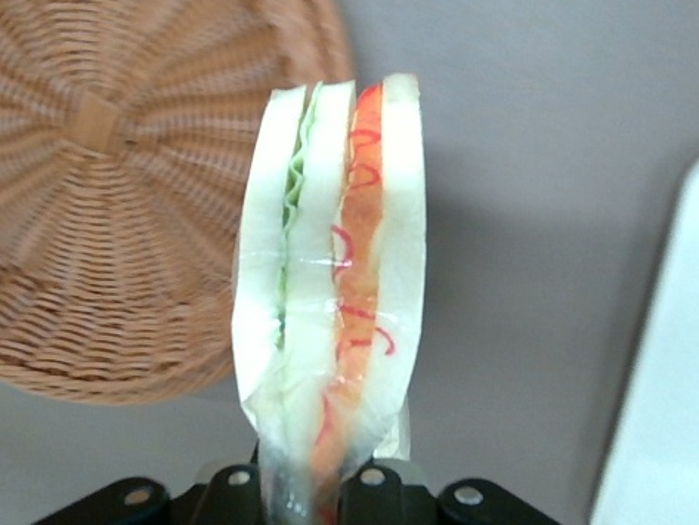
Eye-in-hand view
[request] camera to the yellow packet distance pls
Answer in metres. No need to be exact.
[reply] I can't see the yellow packet here.
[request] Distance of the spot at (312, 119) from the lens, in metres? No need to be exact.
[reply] 0.15 meters.
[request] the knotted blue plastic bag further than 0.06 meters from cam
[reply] This image doesn't seem to have a knotted blue plastic bag in it.
